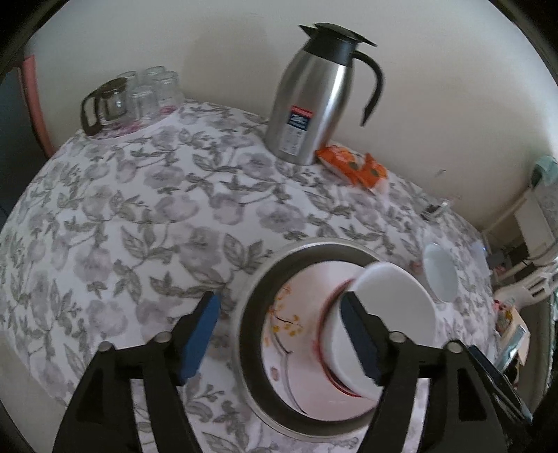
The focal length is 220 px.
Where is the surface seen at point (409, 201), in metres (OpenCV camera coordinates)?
(0.317, -0.093, 0.443)

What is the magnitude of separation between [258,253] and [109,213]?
0.807 ft

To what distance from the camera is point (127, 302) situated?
21.0cm

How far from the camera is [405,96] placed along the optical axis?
347mm

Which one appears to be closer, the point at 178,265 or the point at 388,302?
the point at 388,302

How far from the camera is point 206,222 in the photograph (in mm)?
289

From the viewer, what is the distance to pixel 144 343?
19.4 centimetres

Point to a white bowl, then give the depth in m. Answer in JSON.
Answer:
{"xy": [394, 314], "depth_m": 0.171}

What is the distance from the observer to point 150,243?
25.4 cm

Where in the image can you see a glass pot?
[114, 104]

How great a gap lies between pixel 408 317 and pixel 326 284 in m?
0.102

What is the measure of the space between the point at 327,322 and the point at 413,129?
20.55 inches

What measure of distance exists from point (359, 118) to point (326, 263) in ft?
1.330

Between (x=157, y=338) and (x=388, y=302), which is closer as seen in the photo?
(x=157, y=338)

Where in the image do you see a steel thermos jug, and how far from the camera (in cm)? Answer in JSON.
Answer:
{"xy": [314, 101], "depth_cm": 28.6}

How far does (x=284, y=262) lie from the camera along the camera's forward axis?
0.222 meters

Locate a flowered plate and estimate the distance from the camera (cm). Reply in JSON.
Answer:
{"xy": [296, 335], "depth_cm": 21.2}

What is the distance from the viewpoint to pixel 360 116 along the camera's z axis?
1.409 ft

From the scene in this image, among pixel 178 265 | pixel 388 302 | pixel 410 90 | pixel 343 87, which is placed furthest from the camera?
pixel 410 90

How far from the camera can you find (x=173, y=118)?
39.5 centimetres

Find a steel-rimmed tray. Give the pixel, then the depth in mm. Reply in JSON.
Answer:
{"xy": [258, 289], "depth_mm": 201}

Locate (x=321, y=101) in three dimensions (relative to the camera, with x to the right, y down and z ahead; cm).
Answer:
(6.9, -22.1, 28.5)
